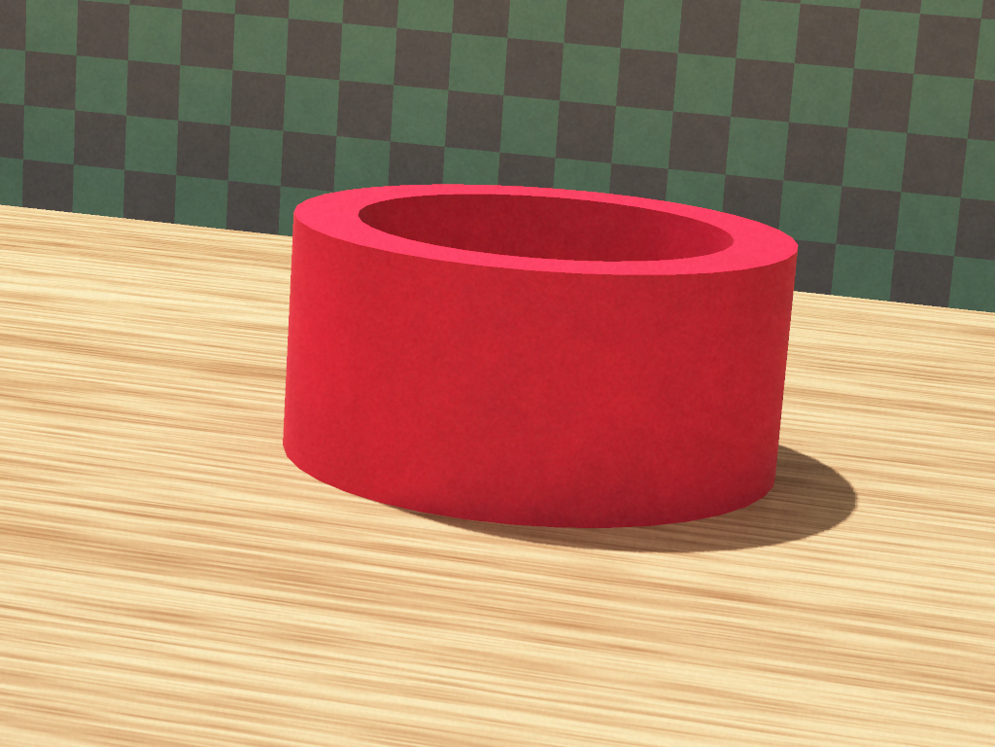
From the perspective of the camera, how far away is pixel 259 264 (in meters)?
0.663

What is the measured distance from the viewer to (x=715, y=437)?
1.442 feet

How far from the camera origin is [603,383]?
0.425m

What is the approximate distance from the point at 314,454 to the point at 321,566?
55mm

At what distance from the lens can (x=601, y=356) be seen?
0.424 metres

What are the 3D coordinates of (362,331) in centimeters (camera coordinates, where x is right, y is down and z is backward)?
(-2.5, -0.8, -43.5)

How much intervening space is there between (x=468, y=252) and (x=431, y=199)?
0.067m

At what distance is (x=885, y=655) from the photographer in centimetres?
37.4

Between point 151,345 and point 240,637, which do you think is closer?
point 240,637

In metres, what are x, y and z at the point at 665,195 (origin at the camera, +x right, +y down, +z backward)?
(0.058, -0.061, -0.797)

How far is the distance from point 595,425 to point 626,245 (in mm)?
85

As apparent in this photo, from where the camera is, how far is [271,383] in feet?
1.720

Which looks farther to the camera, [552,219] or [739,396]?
[552,219]

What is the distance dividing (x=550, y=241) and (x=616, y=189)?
296 millimetres

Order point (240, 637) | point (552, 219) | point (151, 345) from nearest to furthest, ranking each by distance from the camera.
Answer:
point (240, 637) < point (552, 219) < point (151, 345)

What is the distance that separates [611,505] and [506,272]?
0.048 meters

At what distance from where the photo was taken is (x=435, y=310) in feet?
1.394

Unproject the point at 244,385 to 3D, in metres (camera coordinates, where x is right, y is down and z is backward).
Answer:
(-0.057, 0.003, -0.521)

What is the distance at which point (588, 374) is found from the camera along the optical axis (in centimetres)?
42.4

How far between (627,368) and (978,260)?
0.379 m

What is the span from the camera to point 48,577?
383mm

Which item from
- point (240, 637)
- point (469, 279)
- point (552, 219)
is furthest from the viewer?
point (552, 219)

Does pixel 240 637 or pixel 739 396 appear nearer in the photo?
pixel 240 637
